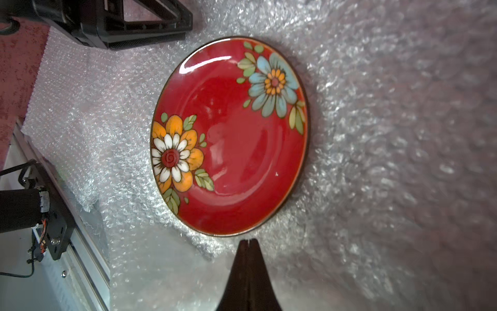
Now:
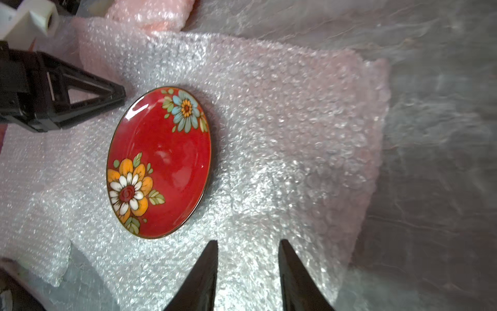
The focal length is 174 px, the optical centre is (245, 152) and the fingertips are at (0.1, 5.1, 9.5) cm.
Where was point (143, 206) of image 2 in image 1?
[186, 182]
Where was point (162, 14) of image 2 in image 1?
out of view
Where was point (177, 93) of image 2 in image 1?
[267, 55]
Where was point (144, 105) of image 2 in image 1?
[213, 55]
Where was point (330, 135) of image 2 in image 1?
out of view
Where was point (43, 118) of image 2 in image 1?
[91, 34]
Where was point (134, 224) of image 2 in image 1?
[174, 199]
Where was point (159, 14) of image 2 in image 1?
out of view
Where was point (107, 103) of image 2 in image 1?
[168, 32]
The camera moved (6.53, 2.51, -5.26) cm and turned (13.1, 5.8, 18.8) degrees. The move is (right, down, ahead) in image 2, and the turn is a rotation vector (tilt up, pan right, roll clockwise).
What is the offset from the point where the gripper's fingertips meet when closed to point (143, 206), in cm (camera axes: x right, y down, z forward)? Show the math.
In image 1: (186, 182)
Lens distortion: small
With the camera's turn undone = (186, 182) rotated by (-13.1, -5.8, -18.8) degrees = (182, 250)
Parallax in y = 250 - 206 = 44 px
Pixels from centre = 250 - 152 = 98 px
Depth = (focal length * move down - pixels from centre * move ahead) / parallax = (174 * 2.51 - 98 * (-5.26)) / 44 = (436.74 - (-515.48)) / 44 = 952.22 / 44 = 21.6 cm
Right of the camera: about -12.7 cm
Down from the camera: about 6.3 cm
From the fingertips = (right, down, depth) - fingertips = (-12.7, 6.3, 21.6) - (0.1, 5.1, 9.5) = (-12.8, 1.2, 12.1) cm
If I closed now, would that point be between the fingertips? no
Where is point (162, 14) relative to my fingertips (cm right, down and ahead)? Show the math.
In image 1: out of view, so can't triangulate
Depth: about 20.5 cm
Right of the camera: about -9.8 cm
Down from the camera: about -15.2 cm
From the fingertips = (right, down, depth) - fingertips = (-9.8, -15.2, 20.5) - (0.1, 5.1, 9.5) = (-9.9, -20.3, 11.0) cm
If I closed now, would that point be between the fingertips? no
